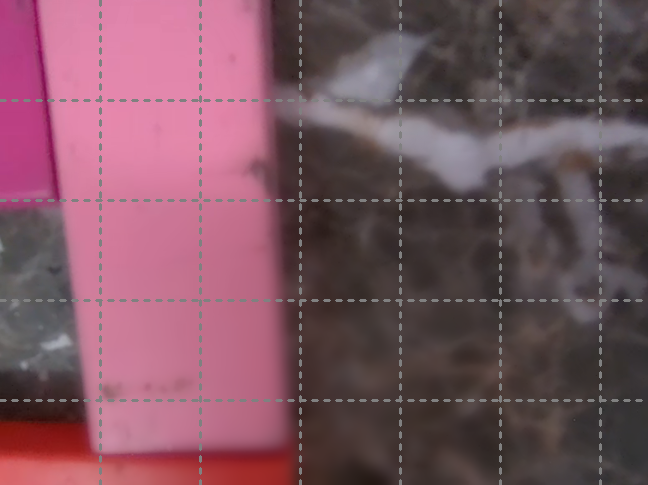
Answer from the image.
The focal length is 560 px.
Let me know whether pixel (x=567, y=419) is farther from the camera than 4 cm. Yes.
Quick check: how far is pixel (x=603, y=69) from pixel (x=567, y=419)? 4.7 cm.
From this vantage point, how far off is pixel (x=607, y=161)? 8.9 cm.
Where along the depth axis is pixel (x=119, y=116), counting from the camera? 7.3 cm.
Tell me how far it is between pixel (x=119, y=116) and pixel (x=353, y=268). 4.0 cm.
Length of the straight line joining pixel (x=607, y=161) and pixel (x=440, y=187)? 2.2 cm.
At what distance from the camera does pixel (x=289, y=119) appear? 8.8 cm.
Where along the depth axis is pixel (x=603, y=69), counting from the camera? 8.9 cm.
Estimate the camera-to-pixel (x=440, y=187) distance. 8.9 cm.
